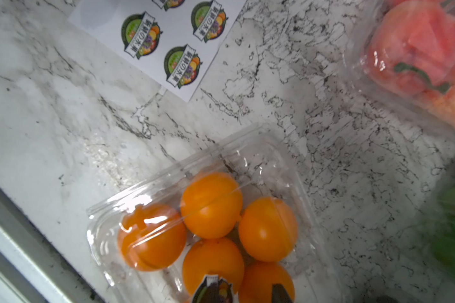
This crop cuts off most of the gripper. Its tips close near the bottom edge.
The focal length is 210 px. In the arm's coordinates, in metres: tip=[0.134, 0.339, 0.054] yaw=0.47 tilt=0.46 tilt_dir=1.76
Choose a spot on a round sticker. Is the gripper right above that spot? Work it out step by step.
Round sticker: pixel (226, 299)
Where the gripper would land: (243, 283)
Error right in the picture ≈ -0.010 m
Error up in the picture ≈ -0.002 m
Picture right, in the arm's axes = (cos(yaw), sin(yaw)) = (cos(0.47), sin(0.47)) = (0.892, 0.453)
Picture up, in the arm's axes = (-sin(yaw), cos(yaw)) = (-0.453, 0.892)
Move = error right * picture right + error up * picture up = -0.010 * (0.892, 0.453) + (-0.002) * (-0.453, 0.892) = (-0.008, -0.006) m
New position = tip + move = (0.134, 0.339) + (-0.008, -0.006) = (0.126, 0.333) m
Distance to move = sqrt((-0.008)^2 + (-0.006)^2) = 0.010 m
Lined up (within 0.02 m)? 0.010 < 0.02, so yes
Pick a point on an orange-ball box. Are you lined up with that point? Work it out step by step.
Orange-ball box: pixel (278, 170)
Where the gripper would land: (243, 283)
Error right in the picture ≈ 0.025 m
Error up in the picture ≈ 0.054 m
Picture right, in the arm's axes = (cos(yaw), sin(yaw)) = (cos(0.47), sin(0.47)) = (0.892, 0.453)
Picture up, in the arm's axes = (-sin(yaw), cos(yaw)) = (-0.453, 0.892)
Move = error right * picture right + error up * picture up = 0.025 * (0.892, 0.453) + 0.054 * (-0.453, 0.892) = (-0.002, 0.059) m
New position = tip + move = (0.134, 0.339) + (-0.002, 0.059) = (0.132, 0.398) m
Distance to move = sqrt((-0.002)^2 + 0.059^2) = 0.059 m
Lined up (within 0.02 m)? 0.059 >= 0.02, so no
